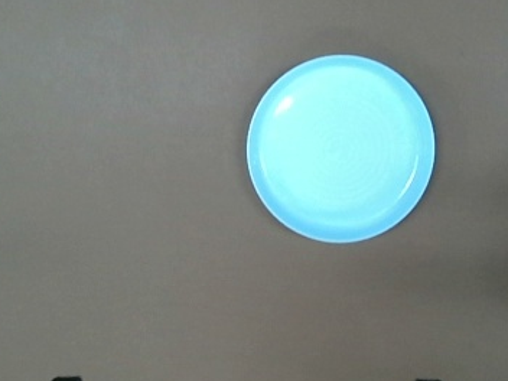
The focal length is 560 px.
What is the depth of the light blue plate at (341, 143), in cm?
55.4
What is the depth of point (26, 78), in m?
0.590
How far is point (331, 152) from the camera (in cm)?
56.8
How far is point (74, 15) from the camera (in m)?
0.577
